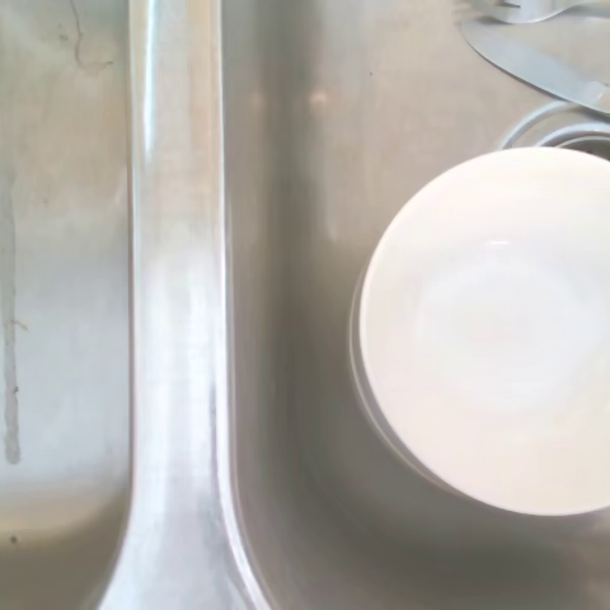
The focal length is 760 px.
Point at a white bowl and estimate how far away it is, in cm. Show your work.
Location: (535, 350)
Edge pixels: (534, 149), (534, 514)
Size in pixels = 514 - 149 = 365 px
Actual size: about 14.7 cm
Depth = focal length * actual size / size in pixels = 760 * 14.7 / 365 = 30.6 cm
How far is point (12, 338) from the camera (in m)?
0.41
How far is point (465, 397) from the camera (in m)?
0.33
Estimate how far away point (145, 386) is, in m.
0.23
